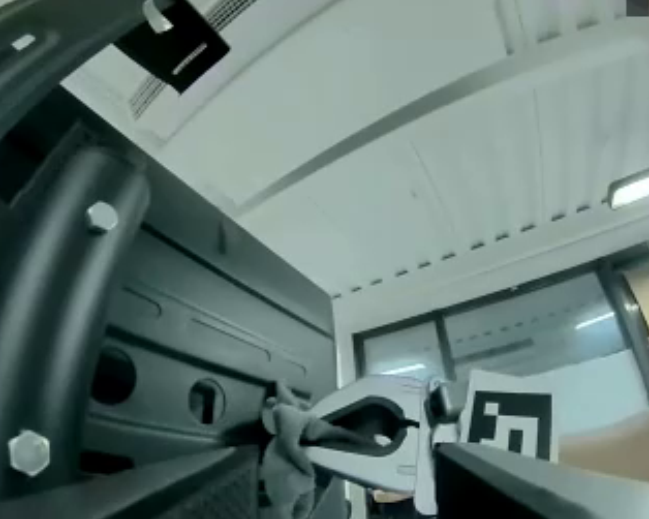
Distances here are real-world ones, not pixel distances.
What is the Euclidean distance between the point at column 89, row 385 and the point at column 218, row 172?
approx. 154.6 centimeters
What is the Euclidean distance between the point at column 377, row 466 and the point at column 317, row 263?
approx. 258.1 centimeters
What is the Euclidean distance between the point at column 253, row 402 and the point at column 604, row 319?
approx. 322.7 centimeters
Depth to the point at column 317, row 263, please.
approx. 276.9 centimeters
Tell me if the point at column 166, row 102 is farther away than the point at column 218, row 172.
no
depth from camera for the point at column 377, row 466
approx. 19.3 centimeters
Which is the more distant of the point at column 89, row 385 and the point at column 253, row 402?
the point at column 253, row 402
